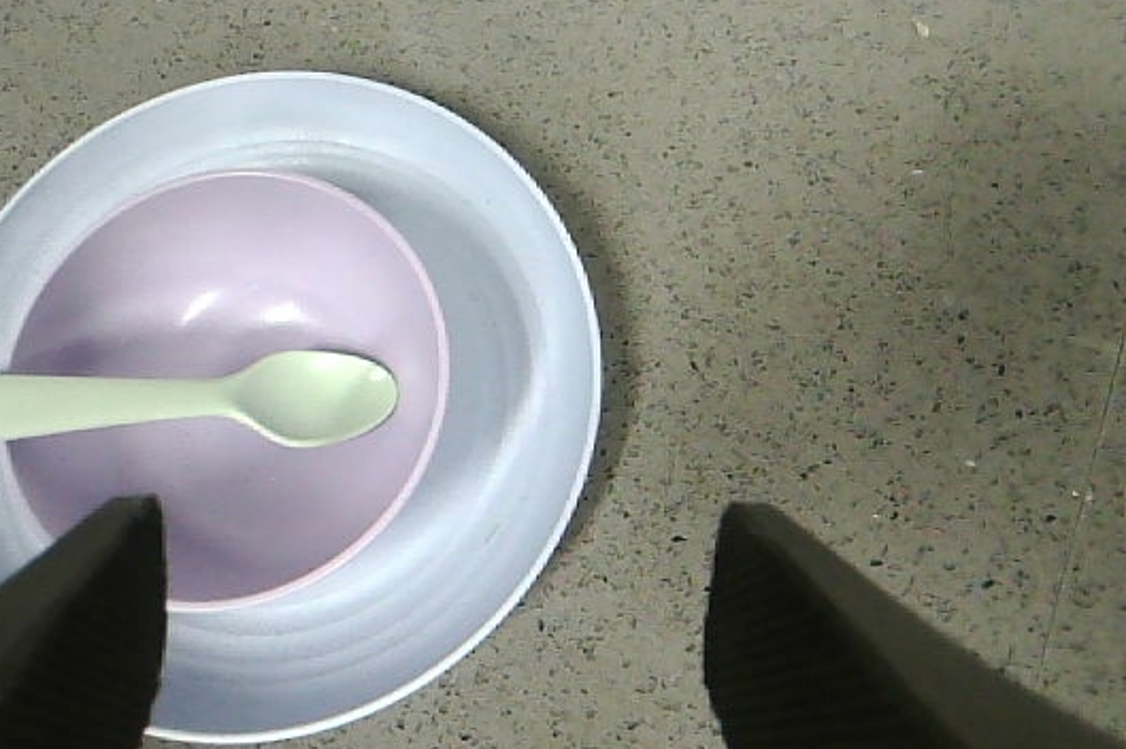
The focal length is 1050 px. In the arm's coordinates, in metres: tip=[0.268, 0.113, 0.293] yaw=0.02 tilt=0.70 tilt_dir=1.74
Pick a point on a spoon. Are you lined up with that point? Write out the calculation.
Spoon: pixel (305, 398)
Going straight down, the gripper lands at: (511, 633)
Gap right in the picture ≈ -0.065 m
Gap up in the picture ≈ 0.070 m
Picture right, in the arm's axes = (cos(yaw), sin(yaw)) = (cos(0.02), sin(0.02)) = (1.000, 0.020)
Picture up, in the arm's axes = (-sin(yaw), cos(yaw)) = (-0.020, 1.000)
Move = gap right · picture right + gap up · picture up = -0.065 · (1.000, 0.020) + 0.070 · (-0.020, 1.000) = (-0.066, 0.069) m
Goal = tip + move = (0.268, 0.113) + (-0.066, 0.069) = (0.202, 0.182) m
Distance to move = √((-0.066)² + 0.069²) = 0.095 m
Lined up (within 0.02 m)? 0.095 ≥ 0.02, so no
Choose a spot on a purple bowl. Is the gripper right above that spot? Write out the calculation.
Purple bowl: pixel (224, 271)
Going straight down, the gripper lands at: (511, 633)
Gap right in the picture ≈ -0.096 m
Gap up in the picture ≈ 0.115 m
Picture right, in the arm's axes = (cos(yaw), sin(yaw)) = (cos(0.02), sin(0.02)) = (1.000, 0.020)
Picture up, in the arm's axes = (-sin(yaw), cos(yaw)) = (-0.020, 1.000)
Move = gap right · picture right + gap up · picture up = -0.096 · (1.000, 0.020) + 0.115 · (-0.020, 1.000) = (-0.098, 0.113) m
Goal = tip + move = (0.268, 0.113) + (-0.098, 0.113) = (0.170, 0.226) m
Distance to move = √((-0.098)² + 0.113²) = 0.150 m
Lined up (within 0.02 m)? 0.150 ≥ 0.02, so no
